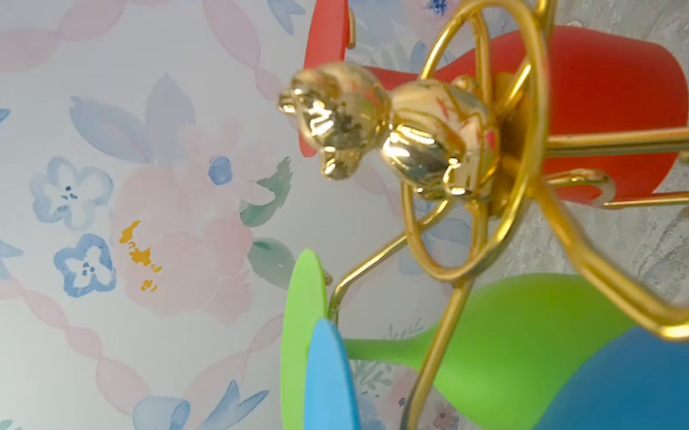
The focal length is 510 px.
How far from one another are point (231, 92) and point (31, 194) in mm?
222

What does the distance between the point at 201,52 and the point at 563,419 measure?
1.732 ft

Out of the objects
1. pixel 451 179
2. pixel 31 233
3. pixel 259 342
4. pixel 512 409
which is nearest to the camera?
pixel 451 179

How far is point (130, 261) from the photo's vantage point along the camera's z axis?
55.9cm

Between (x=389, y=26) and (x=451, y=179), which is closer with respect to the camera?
(x=451, y=179)

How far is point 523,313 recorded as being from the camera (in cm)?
21.6

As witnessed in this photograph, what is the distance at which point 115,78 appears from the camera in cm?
53.9

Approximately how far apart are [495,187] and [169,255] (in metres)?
0.511

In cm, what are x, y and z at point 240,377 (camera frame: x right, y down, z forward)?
(-12.5, 18.4, 61.3)

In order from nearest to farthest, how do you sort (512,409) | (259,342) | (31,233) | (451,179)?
(451,179) → (512,409) → (31,233) → (259,342)

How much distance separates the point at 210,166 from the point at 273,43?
0.149 metres

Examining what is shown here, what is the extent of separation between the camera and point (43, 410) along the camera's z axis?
21.69 inches

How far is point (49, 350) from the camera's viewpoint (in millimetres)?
545

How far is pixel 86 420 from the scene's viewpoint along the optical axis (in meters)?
0.566

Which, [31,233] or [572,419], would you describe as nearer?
[572,419]

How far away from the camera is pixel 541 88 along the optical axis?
98 mm

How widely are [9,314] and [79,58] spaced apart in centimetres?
25.4

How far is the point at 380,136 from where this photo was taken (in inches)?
4.57

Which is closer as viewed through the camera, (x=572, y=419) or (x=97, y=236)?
(x=572, y=419)

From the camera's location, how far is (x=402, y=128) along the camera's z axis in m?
0.115

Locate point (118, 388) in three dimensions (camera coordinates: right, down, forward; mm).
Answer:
(-250, 181, 571)

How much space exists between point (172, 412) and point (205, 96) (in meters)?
0.342

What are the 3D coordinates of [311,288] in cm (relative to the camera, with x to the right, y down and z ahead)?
(-1.3, 2.7, 20.0)
